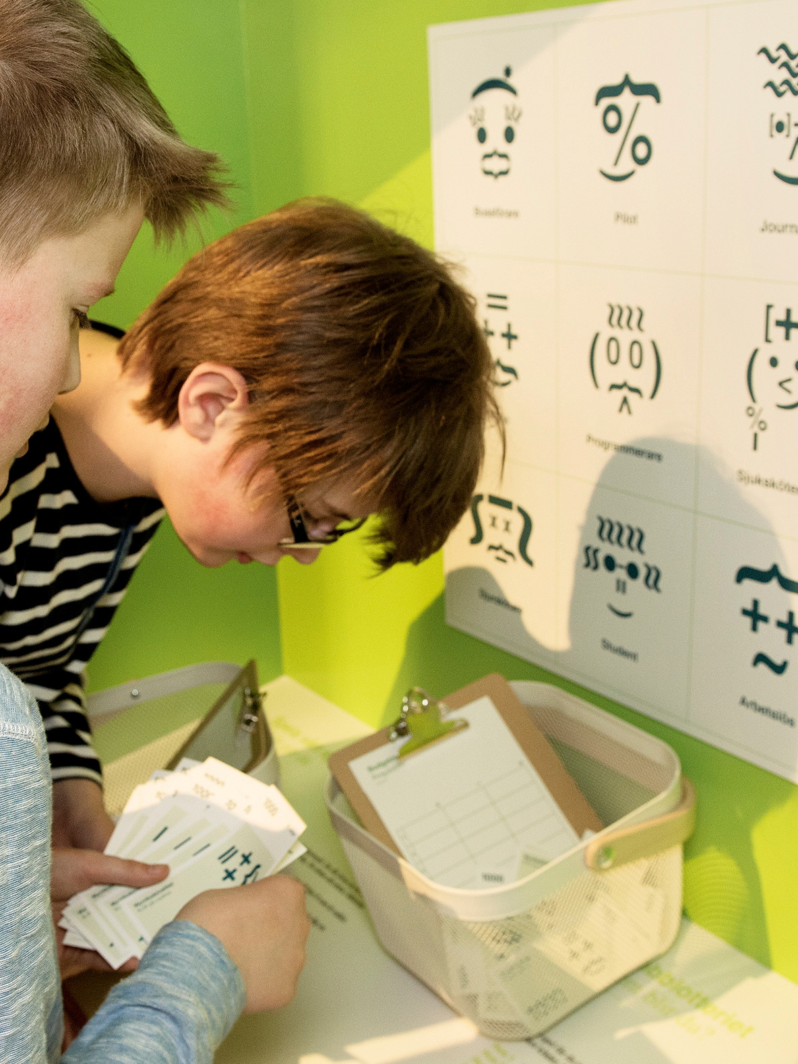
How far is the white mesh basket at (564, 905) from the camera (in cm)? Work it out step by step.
Opposite edges: (377, 936), (680, 769)
Physical size ≈ 27.4 cm
Size in the image = √((680 − 377)² + (936 − 769)²) = 346 px
Focal length ≈ 1090 px
Depth = focal length × physical size / size in the image = 1090 × 27.4 / 346 = 86.3 cm
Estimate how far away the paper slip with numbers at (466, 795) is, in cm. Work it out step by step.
Opposite edges: (403, 699), (523, 877)
Physical size ≈ 19.2 cm
Size in the image = √((523 − 403)² + (877 − 699)²) = 215 px
Depth = focal length × physical size / size in the image = 1090 × 19.2 / 215 = 97.3 cm
